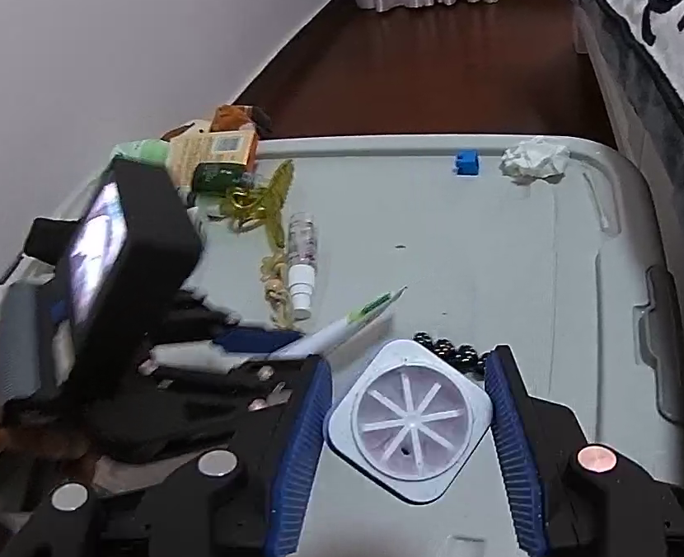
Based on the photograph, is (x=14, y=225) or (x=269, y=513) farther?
(x=14, y=225)

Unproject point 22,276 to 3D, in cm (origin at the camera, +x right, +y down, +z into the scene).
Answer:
(-37.1, 0.4, 50.2)

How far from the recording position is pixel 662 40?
0.973 ft

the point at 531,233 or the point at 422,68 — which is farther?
the point at 422,68

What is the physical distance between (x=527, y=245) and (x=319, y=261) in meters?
0.161

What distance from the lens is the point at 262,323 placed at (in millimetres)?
374

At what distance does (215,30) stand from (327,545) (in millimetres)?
1308

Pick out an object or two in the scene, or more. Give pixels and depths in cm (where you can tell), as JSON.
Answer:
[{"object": "small white square container", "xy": [409, 428], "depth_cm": 10.4}, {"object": "small spray bottle", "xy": [302, 266], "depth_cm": 38.1}, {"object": "green tube", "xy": [142, 152]}]

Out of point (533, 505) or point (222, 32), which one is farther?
point (222, 32)

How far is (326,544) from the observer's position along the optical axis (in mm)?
244

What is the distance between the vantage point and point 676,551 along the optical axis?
5.9 centimetres

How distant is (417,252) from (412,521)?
0.201 meters

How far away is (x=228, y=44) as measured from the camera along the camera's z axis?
50.98 inches

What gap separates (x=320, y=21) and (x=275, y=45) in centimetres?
35.6

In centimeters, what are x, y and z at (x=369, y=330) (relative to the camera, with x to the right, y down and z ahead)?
(1.8, 3.5, 34.0)

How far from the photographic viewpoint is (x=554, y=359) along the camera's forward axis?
28.4 centimetres

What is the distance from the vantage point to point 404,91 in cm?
140.3

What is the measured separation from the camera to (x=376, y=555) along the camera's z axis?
0.764 feet
